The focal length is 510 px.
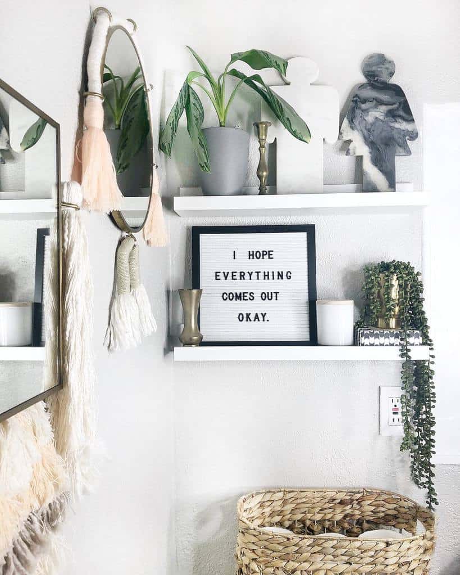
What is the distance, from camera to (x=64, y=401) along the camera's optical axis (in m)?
0.62

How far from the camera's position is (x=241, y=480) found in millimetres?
1500

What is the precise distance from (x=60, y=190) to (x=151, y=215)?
20.1 inches

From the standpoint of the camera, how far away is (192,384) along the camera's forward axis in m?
1.51

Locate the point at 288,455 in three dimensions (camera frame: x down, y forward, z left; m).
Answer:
(0.49, 1.49, -0.17)

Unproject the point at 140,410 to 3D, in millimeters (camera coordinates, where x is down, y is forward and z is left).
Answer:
(271, 1121, 196)

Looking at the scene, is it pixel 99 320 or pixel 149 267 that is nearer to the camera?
pixel 99 320

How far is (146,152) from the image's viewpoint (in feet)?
3.49

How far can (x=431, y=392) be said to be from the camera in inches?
53.1

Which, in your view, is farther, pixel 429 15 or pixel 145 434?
pixel 429 15

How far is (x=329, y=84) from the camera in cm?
146

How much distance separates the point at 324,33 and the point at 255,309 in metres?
0.82

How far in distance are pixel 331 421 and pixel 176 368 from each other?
1.58ft

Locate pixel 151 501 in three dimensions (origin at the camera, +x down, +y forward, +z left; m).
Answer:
(0.51, 1.21, 0.19)

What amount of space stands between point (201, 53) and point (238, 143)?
0.36m

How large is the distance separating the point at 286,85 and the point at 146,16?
43 centimetres

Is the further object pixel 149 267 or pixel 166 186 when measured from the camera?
pixel 166 186

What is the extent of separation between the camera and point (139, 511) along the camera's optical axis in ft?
3.59

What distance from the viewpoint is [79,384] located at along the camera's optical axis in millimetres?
630

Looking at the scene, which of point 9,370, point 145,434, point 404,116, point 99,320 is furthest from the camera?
point 404,116

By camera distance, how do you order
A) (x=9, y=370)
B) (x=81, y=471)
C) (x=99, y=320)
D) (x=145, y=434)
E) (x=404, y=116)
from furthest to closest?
(x=404, y=116), (x=145, y=434), (x=99, y=320), (x=81, y=471), (x=9, y=370)

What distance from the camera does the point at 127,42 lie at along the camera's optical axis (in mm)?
927

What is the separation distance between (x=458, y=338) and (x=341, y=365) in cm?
33
